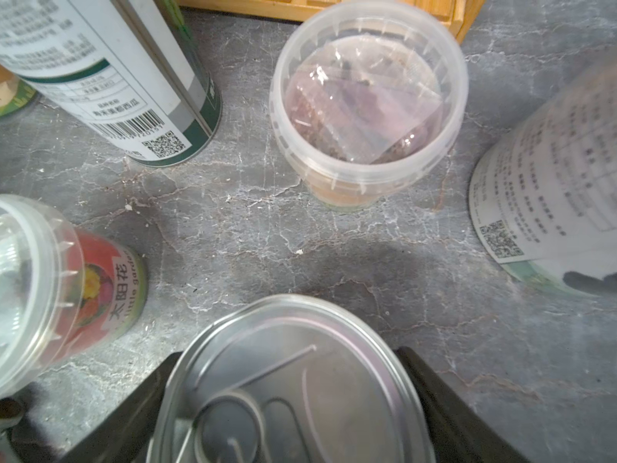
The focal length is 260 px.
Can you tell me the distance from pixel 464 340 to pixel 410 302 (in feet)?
0.097

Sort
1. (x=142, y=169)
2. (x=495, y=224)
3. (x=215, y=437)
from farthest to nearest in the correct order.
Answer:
(x=142, y=169), (x=495, y=224), (x=215, y=437)

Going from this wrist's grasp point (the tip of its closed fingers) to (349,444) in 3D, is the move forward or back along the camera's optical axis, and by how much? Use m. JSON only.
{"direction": "back", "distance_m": 0.023}

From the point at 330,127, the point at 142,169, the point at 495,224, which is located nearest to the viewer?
the point at 330,127

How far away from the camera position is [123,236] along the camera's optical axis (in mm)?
150

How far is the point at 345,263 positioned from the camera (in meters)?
0.145

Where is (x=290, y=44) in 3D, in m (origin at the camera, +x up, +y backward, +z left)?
(0.066, -0.096, 0.007)

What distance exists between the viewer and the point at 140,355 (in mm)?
136

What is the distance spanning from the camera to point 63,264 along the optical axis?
0.283 ft

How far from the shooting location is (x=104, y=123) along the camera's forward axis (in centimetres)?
11.5

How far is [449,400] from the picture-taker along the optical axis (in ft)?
0.237

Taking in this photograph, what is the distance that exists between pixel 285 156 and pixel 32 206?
0.098 meters

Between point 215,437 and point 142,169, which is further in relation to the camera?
point 142,169

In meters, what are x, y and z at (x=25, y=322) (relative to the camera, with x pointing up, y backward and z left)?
(-0.028, -0.079, 0.093)

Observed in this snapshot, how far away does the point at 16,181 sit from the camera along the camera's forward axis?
16.0 cm

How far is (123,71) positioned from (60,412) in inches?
6.51

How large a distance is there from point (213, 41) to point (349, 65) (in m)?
0.132

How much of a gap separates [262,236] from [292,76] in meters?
0.080

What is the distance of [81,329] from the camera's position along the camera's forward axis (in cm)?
9.6

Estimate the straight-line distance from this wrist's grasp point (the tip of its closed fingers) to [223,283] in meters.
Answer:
0.067

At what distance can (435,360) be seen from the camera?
135 millimetres

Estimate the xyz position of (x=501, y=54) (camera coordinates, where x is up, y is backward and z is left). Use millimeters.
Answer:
(103, -168, -120)

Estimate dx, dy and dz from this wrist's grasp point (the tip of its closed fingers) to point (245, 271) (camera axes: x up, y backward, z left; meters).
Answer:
(0.027, -0.049, 0.029)

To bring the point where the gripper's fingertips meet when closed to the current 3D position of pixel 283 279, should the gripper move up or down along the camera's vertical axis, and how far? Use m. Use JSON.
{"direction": "up", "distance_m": 0.024}

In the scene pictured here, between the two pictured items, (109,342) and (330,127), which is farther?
(109,342)

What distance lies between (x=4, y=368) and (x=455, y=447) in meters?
0.136

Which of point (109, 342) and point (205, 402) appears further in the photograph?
point (109, 342)
